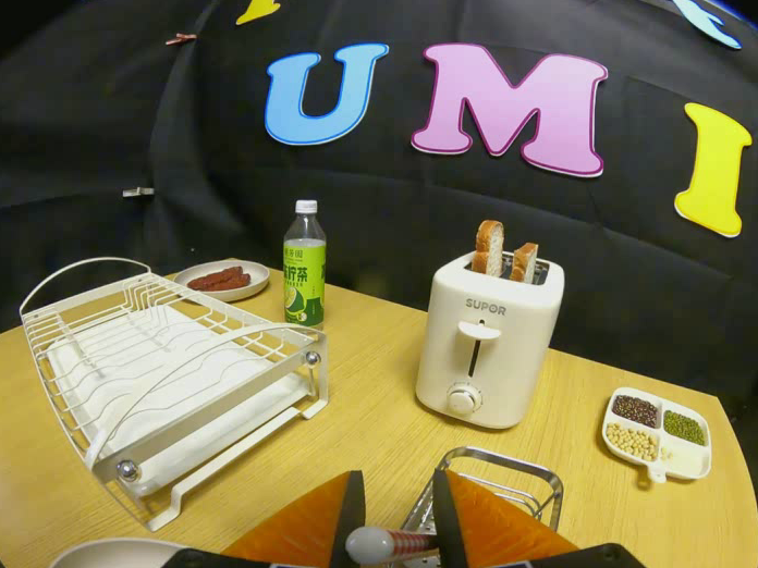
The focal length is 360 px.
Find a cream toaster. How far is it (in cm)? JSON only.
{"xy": [493, 313], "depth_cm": 28.9}
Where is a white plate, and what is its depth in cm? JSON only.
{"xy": [256, 270], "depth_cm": 67.6}
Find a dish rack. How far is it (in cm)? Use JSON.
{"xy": [179, 375], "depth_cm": 35.5}
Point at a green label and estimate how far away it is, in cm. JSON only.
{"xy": [304, 259], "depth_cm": 44.1}
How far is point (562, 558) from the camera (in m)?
0.065
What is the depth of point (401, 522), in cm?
22.6
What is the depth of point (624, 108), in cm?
40.2
